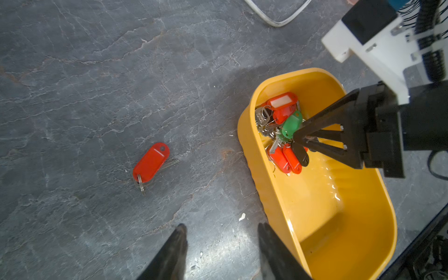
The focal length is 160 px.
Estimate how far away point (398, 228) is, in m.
0.31
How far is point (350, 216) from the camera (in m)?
0.25
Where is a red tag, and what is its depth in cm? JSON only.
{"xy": [154, 158], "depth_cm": 18.5}
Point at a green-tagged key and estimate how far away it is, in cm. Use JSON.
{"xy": [293, 123], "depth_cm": 24.0}
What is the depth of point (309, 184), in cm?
25.3
